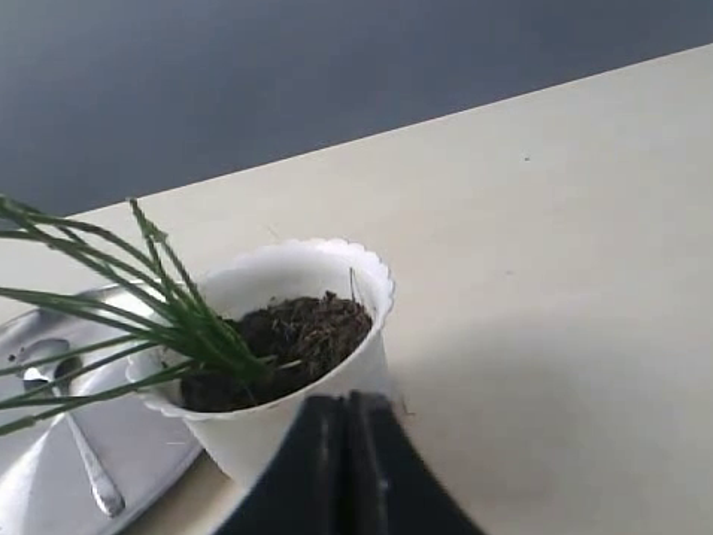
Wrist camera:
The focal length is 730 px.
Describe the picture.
A white pot with a scalloped rim holds dark soil and long green stems on a pale table, beside a round silver tray with a spoon on it, with dark gripper fingers in the foreground.
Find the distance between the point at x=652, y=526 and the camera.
About 29.4 centimetres from the camera.
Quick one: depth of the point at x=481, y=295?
It's about 44.0 centimetres away.
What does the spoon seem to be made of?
Shiny metal
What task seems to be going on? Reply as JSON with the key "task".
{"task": "handling or tending a potted plant"}
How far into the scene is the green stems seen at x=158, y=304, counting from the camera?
The green stems seen at x=158, y=304 sits about 31.5 centimetres away.
